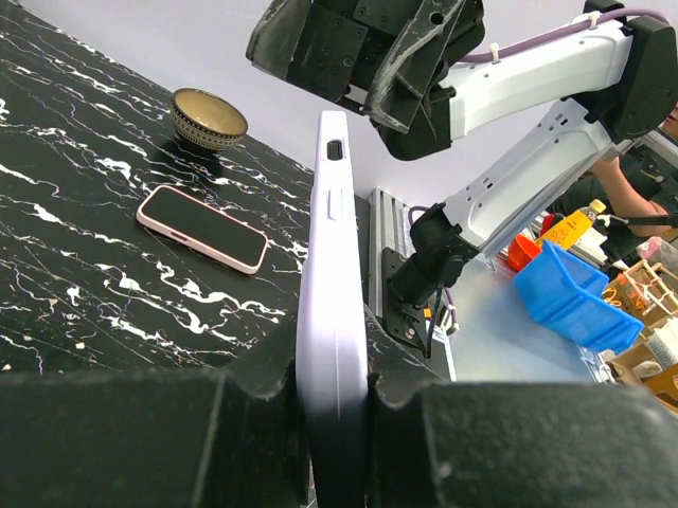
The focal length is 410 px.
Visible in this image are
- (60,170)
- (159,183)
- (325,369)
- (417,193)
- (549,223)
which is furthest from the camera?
(549,223)

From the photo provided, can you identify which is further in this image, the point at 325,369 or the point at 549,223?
the point at 549,223

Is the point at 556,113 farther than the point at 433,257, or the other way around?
the point at 433,257

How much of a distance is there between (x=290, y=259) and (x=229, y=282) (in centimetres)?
10.9

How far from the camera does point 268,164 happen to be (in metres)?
0.707

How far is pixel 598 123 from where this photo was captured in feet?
1.428

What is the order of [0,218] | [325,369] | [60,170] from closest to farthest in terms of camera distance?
[325,369], [0,218], [60,170]

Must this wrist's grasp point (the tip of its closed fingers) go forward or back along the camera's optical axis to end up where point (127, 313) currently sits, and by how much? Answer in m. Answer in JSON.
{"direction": "forward", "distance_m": 0.229}

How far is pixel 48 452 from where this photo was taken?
3.0cm

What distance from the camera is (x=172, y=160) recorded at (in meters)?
0.573

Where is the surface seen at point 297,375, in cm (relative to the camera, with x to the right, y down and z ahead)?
(-0.8, 2.2, 7.9)

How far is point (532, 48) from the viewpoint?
385 mm

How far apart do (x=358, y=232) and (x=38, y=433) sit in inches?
27.75

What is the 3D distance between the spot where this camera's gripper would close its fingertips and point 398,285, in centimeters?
46.7

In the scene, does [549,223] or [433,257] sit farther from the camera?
[549,223]

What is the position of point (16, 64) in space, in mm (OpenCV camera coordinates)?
(-428, -256, 540)

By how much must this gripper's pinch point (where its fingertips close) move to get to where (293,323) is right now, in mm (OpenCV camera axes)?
(-11, -1, -35)

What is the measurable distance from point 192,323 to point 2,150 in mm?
276

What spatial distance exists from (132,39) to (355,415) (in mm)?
849

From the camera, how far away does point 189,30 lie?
0.707 meters

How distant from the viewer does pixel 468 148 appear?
83.1 centimetres

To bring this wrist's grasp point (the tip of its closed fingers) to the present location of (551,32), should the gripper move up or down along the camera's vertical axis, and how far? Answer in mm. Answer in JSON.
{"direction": "up", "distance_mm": 235}

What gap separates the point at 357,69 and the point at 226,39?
0.550 metres

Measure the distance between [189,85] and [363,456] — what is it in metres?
0.824

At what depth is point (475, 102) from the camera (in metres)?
0.383

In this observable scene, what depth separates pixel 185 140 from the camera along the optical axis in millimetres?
600

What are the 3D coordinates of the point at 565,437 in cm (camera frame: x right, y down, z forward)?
(1.7, 1.4, 3.2)
